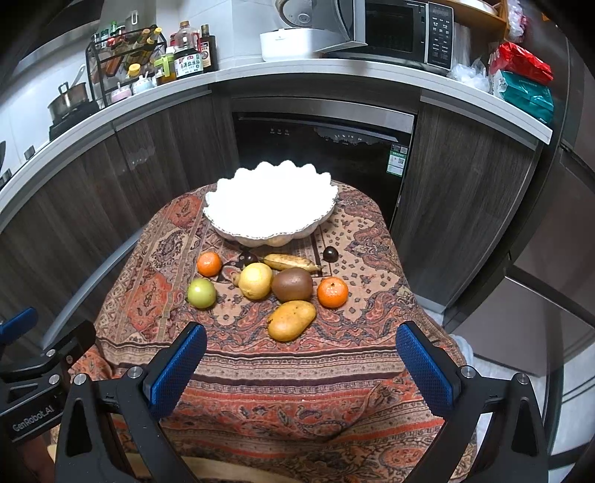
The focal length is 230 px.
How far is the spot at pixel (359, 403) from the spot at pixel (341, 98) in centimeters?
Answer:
63.2
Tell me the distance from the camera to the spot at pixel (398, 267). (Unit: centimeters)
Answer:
41.4
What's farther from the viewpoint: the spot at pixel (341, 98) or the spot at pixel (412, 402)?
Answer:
spot at pixel (341, 98)
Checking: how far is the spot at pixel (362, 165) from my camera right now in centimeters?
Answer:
58.3
